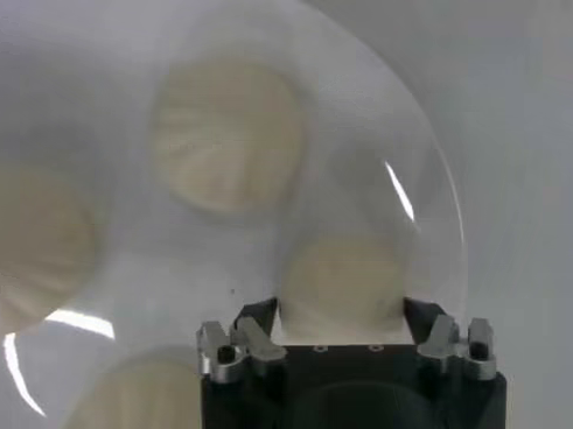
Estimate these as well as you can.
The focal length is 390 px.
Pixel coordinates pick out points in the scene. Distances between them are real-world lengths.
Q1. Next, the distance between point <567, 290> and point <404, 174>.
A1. 176 mm

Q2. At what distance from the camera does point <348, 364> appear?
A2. 147 mm

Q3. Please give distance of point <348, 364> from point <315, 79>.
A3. 152 mm

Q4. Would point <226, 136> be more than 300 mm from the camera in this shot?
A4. no

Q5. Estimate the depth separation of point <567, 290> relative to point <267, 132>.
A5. 60 mm

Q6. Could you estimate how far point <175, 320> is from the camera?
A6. 218 mm

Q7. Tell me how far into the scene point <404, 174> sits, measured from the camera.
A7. 228 mm

